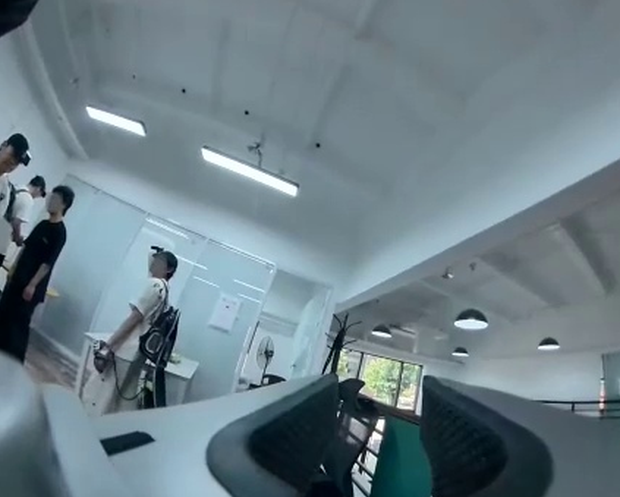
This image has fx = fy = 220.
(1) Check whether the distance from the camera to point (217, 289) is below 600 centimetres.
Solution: yes
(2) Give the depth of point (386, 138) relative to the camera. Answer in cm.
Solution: The depth is 234.2 centimetres.
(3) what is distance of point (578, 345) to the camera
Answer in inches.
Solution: Point (578, 345) sits about 77.8 inches away.
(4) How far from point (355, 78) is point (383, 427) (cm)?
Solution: 293.9 centimetres or so.
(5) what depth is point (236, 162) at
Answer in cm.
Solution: 229.4 centimetres from the camera.
